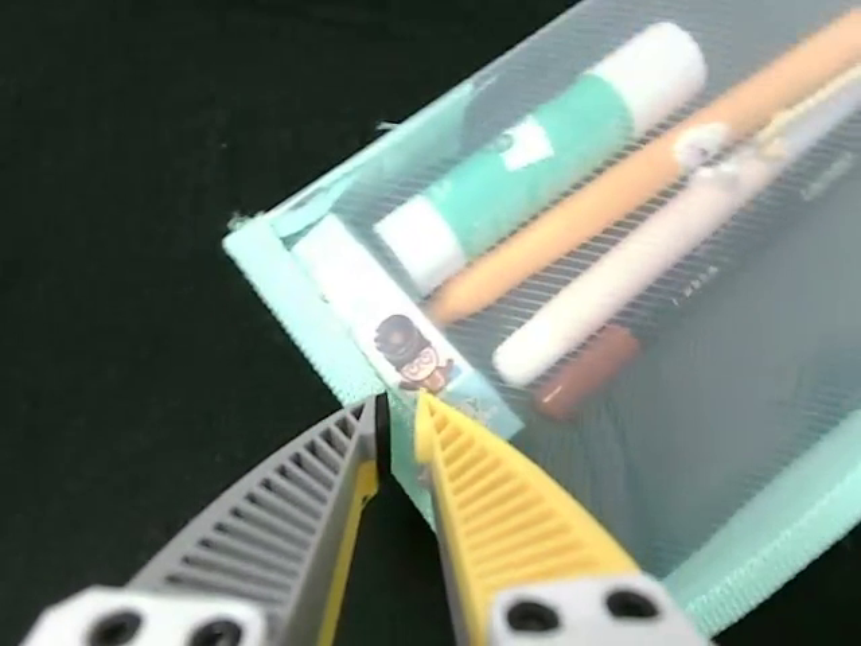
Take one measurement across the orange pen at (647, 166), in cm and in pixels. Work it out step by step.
Real size: about 1.1 cm
Edge pixels: (637, 151), (664, 191)
Size in pixels = sqrt((664 - 637)^2 + (191 - 151)^2) = 48 px
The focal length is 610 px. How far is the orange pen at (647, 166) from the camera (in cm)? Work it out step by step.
Distance = focal length * real size / size in pixels = 610 * 1.1 / 48 = 14.0 cm
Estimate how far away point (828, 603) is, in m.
0.140
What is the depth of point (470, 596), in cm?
8.1
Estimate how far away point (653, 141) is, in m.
0.146
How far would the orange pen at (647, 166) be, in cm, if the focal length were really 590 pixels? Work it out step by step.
Distance = focal length * real size / size in pixels = 590 * 1.1 / 48 = 13.5 cm
